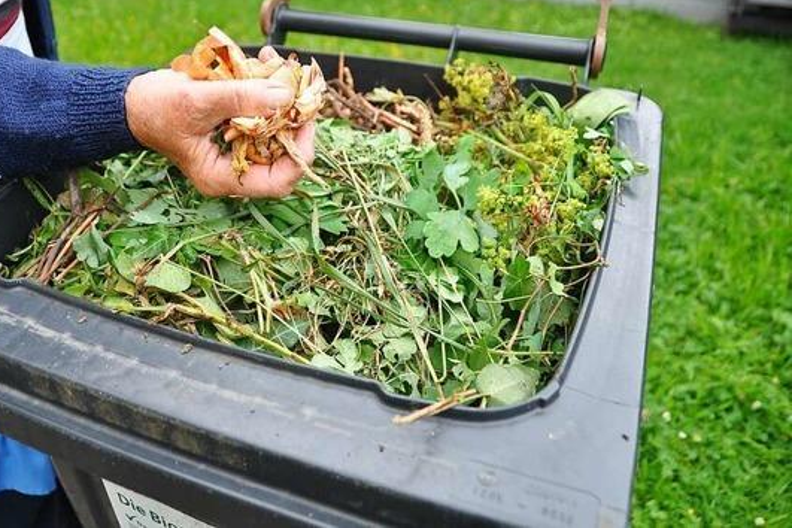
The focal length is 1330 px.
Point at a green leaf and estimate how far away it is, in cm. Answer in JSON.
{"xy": [600, 108], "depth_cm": 140.2}
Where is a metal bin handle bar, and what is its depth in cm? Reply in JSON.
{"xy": [430, 33], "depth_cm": 159.3}
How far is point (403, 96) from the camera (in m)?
1.54
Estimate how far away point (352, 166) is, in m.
1.31
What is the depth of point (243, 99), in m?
1.11
